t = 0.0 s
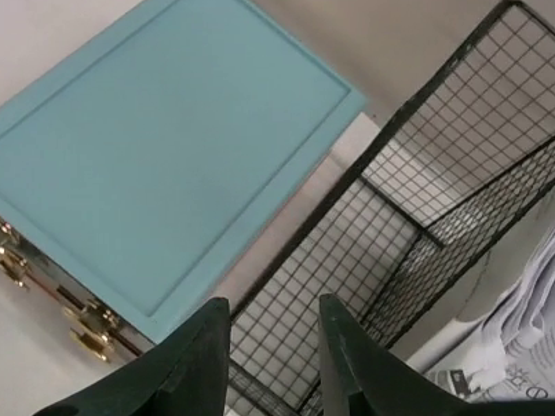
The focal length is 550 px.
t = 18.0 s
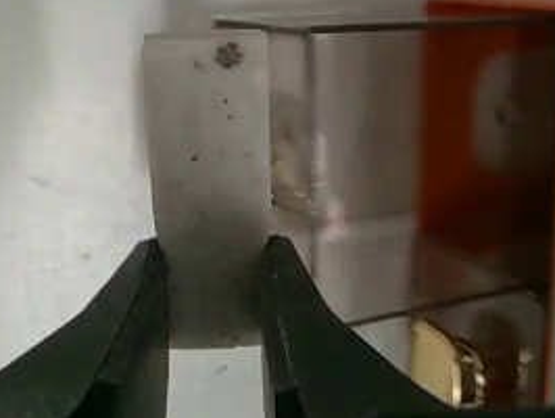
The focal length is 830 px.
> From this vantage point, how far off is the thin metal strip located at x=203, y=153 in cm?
Somewhere near 14.3 cm.
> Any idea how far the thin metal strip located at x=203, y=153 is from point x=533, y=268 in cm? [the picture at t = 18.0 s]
About 14.0 cm, straight-line.
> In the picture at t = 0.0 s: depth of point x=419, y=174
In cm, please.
56.9 cm or so.
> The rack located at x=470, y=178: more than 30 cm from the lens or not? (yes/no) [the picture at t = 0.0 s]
Yes.
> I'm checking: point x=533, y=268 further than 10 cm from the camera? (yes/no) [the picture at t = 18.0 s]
Yes.
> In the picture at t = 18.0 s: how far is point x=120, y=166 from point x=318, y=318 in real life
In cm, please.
Looks like 16.0 cm.
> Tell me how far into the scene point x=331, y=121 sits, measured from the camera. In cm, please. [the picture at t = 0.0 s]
Around 38.2 cm.
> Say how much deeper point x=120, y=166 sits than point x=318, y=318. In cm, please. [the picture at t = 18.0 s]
Estimated 14.8 cm.
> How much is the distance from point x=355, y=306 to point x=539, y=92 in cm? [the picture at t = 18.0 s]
Estimated: 10.2 cm.
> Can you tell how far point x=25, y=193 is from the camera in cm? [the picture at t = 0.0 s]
30.8 cm.
